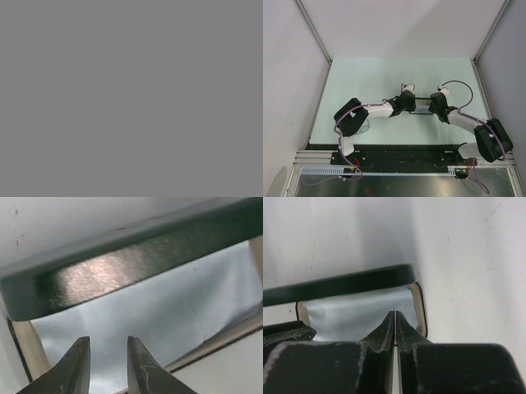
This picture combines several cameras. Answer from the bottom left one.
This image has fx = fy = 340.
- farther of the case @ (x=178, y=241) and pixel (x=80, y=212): Pixel (x=80, y=212).
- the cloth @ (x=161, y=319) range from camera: 7.9 inches.
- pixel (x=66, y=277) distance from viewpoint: 3.8 inches.
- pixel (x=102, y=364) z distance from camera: 7.3 inches.
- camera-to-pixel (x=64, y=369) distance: 4.0 inches.
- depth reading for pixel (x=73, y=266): 3.8 inches.
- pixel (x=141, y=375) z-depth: 3.8 inches.
